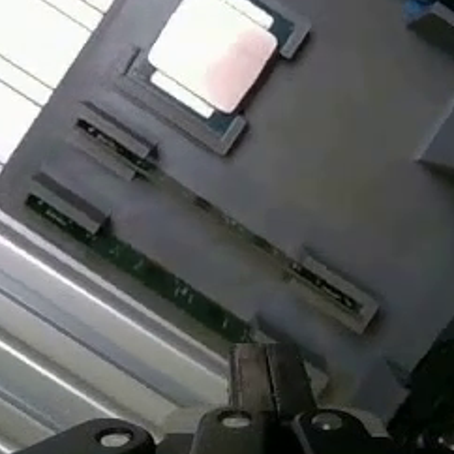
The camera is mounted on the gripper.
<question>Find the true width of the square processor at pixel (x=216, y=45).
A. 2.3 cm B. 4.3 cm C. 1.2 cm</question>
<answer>B. 4.3 cm</answer>
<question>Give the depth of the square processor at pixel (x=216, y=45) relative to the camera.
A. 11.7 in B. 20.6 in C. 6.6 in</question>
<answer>A. 11.7 in</answer>
